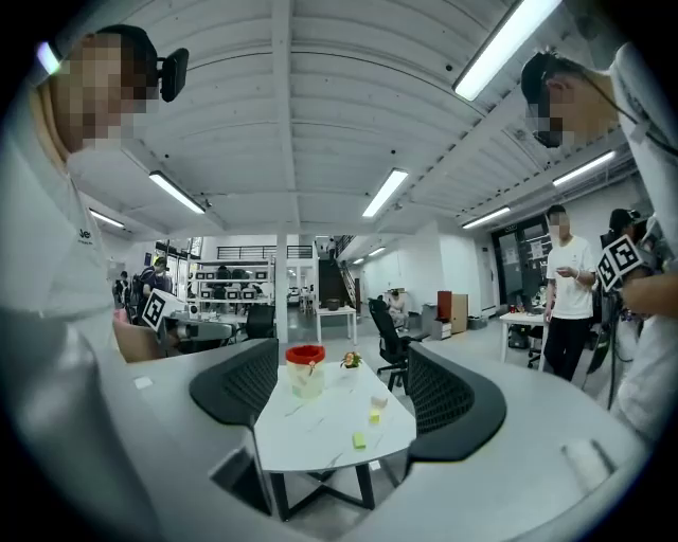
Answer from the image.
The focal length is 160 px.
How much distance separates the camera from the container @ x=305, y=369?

approximately 59.8 centimeters

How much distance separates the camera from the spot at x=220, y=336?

approximately 22.4 centimeters

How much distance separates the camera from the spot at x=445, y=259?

approximately 348.7 centimeters

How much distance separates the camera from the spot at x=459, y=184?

approximately 233.5 centimeters

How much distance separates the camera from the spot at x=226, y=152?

approximately 153.6 centimeters

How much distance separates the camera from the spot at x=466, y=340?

approximately 254.0 centimeters

